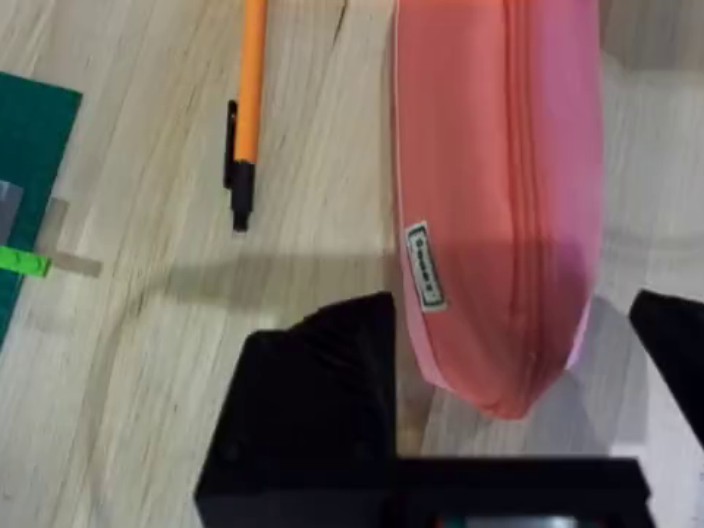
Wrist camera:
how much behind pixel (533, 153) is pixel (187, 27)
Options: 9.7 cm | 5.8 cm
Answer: 9.7 cm
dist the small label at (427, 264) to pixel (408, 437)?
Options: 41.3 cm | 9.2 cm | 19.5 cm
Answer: 9.2 cm
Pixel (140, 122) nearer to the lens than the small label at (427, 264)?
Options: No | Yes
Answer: No
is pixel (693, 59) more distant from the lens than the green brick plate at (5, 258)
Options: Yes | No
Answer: Yes
